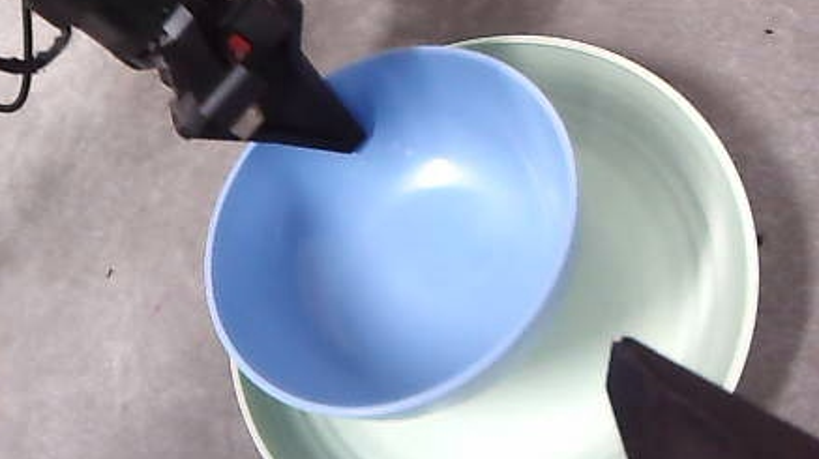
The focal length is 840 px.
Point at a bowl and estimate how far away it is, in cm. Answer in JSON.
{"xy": [405, 233], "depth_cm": 33.8}
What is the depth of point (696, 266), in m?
0.291
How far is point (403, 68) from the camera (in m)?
0.318
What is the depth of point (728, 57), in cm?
31.6
